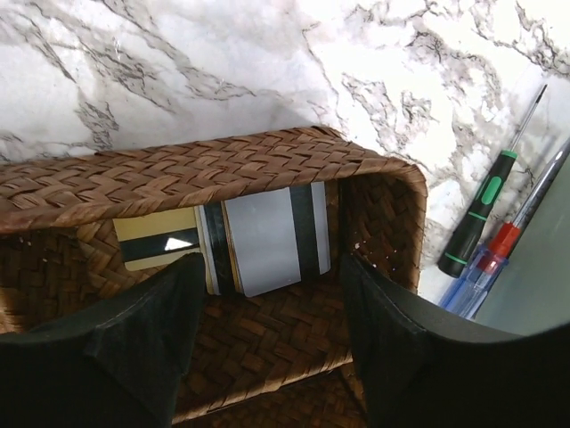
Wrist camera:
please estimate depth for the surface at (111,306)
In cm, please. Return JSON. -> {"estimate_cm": 8.9}
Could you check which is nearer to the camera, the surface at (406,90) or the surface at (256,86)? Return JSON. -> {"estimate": "surface at (256,86)"}
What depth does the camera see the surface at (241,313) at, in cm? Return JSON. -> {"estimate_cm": 19.4}
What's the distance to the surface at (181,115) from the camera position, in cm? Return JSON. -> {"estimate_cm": 17.3}
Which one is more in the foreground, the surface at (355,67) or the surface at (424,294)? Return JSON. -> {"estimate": "surface at (355,67)"}
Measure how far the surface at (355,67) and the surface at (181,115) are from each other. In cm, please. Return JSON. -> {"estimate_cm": 9.9}
